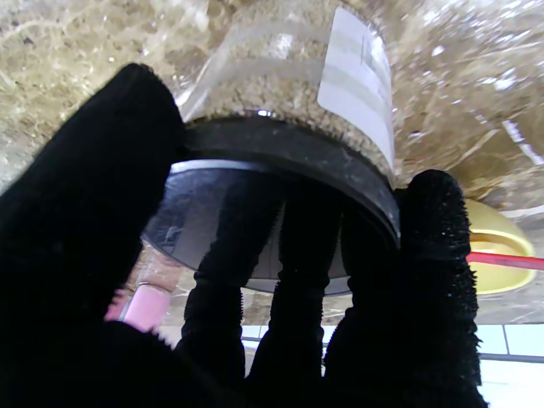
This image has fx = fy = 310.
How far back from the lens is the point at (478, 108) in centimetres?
15.1 centimetres
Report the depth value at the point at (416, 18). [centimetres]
12.5 centimetres
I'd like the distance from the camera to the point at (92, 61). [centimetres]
16.5 centimetres
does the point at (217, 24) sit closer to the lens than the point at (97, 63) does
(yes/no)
Yes
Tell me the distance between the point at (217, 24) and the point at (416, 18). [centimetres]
8.4 centimetres
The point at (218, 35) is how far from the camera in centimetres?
14.4 centimetres
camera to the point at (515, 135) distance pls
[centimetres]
16.0 centimetres
